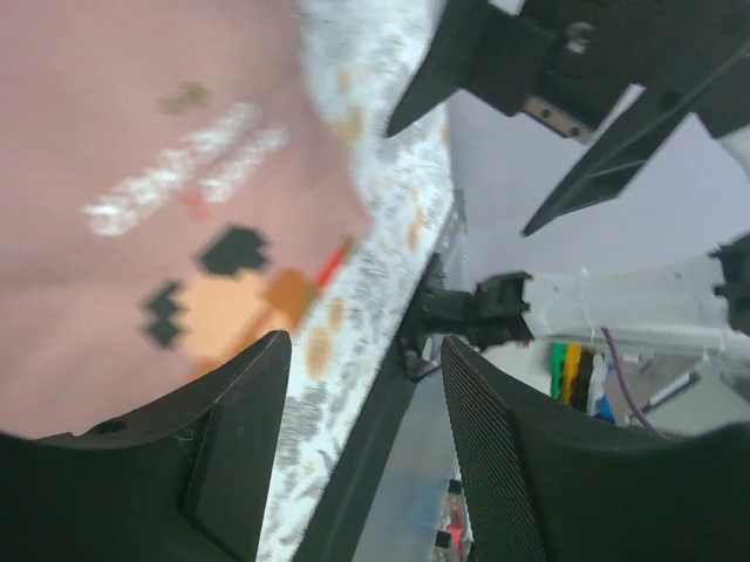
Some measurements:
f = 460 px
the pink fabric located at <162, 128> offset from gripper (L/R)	8 cm to the left
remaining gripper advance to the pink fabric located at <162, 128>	9 cm
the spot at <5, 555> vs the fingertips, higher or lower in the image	lower
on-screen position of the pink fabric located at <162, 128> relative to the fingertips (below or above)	above
